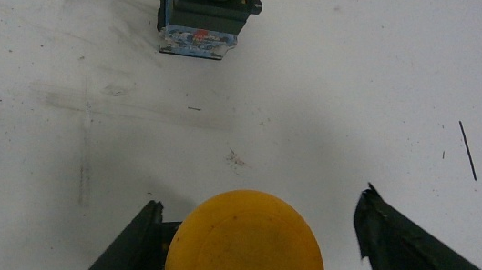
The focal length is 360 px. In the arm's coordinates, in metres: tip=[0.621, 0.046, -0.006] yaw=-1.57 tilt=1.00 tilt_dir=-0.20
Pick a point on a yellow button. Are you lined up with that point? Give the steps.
Yellow button: at (244, 264)
Spot straight below the gripper: (244, 203)
Error right in the image ≈ -0.008 m
Error up in the image ≈ -0.017 m
Image right, in the arm's axes = (cos(yaw), sin(yaw)) = (cos(-1.57), sin(-1.57)) = (0.001, -1.000)
Image up, in the arm's axes = (-sin(yaw), cos(yaw)) = (1.000, 0.001)
Move = error right * image right + error up * image up = -0.008 * (0.001, -1.000) + (-0.017) * (1.000, 0.001) = (-0.017, 0.008) m
New position = tip + move = (0.621, 0.046) + (-0.017, 0.008) = (0.604, 0.054) m
Distance to move = sqrt((-0.017)^2 + 0.008^2) = 0.019 m
Lined up (within 0.02 m)? 0.019 < 0.02, so yes
